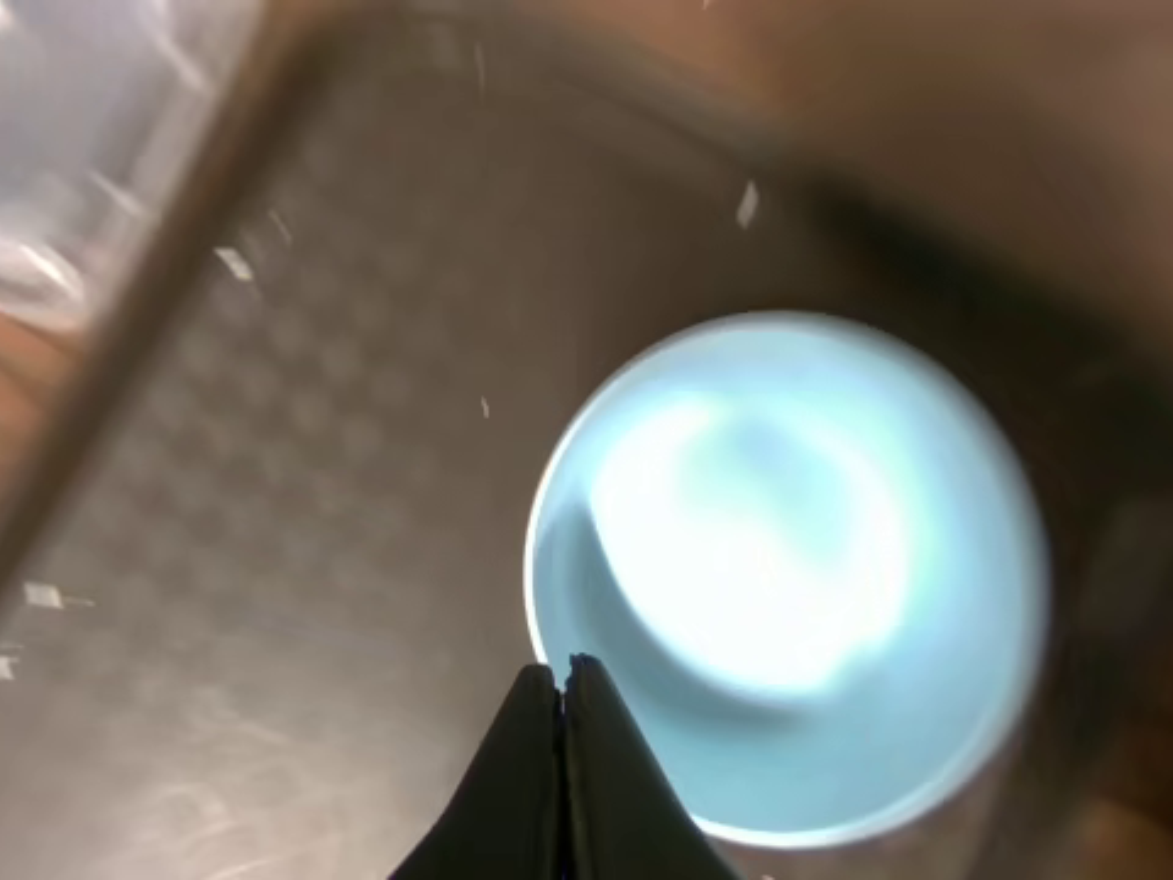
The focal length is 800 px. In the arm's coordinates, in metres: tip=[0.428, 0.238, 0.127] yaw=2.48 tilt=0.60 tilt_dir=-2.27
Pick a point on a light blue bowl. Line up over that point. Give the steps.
Light blue bowl: at (788, 546)
Spot straight below the gripper: (536, 638)
Gap right in the picture ≈ 0.074 m
Gap up in the picture ≈ 0.026 m
Picture right, in the arm's axes = (cos(yaw), sin(yaw)) = (cos(2.48), sin(2.48)) = (-0.789, 0.614)
Picture up, in the arm's axes = (-sin(yaw), cos(yaw)) = (-0.614, -0.789)
Move = gap right × picture right + gap up × picture up = 0.074 × (-0.789, 0.614) + 0.026 × (-0.614, -0.789) = (-0.074, 0.025) m
New position = tip + move = (0.428, 0.238) + (-0.074, 0.025) = (0.354, 0.263) m
Distance to move = √((-0.074)² + 0.025²) = 0.078 m
Lined up before moving (within 0.02 m)? 0.078 ≥ 0.02, so no
